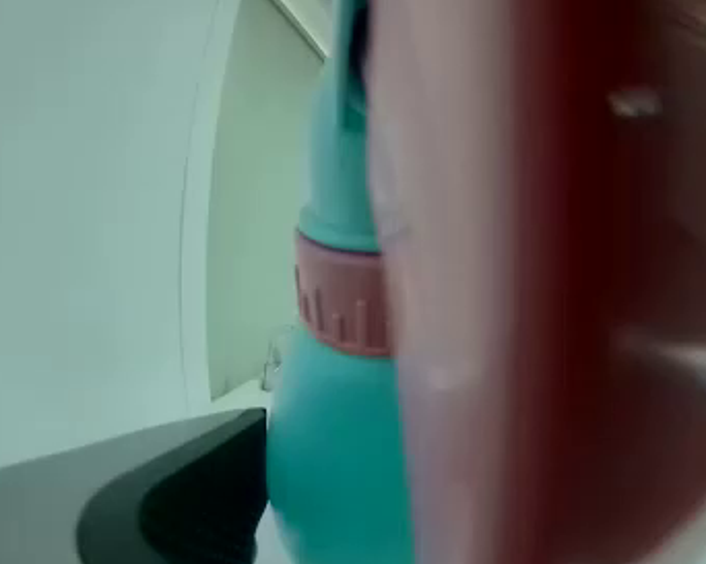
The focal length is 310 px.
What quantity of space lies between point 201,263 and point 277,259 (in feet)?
1.67

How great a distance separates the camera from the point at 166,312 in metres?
0.77

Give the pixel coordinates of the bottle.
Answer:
(337,472)

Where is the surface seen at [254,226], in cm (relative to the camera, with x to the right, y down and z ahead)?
(-38.4, -21.3, 119.3)

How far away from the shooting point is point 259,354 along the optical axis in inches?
50.38

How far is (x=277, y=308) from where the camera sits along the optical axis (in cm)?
138.6

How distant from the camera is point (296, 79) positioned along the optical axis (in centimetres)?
130.4

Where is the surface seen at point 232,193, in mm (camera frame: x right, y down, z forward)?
(-433, -308, 1062)

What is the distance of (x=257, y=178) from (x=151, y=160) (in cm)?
53.0

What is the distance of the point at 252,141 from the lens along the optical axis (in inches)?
43.95

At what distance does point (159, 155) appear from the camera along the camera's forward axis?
0.69m

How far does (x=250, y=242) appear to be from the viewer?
3.888ft

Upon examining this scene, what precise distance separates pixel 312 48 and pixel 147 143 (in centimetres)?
118.0

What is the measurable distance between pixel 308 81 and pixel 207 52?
0.79 m

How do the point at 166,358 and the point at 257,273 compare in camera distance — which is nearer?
the point at 166,358

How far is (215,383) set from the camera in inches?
37.32

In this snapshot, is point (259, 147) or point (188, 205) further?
point (259, 147)

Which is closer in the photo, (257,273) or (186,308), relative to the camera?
(186,308)
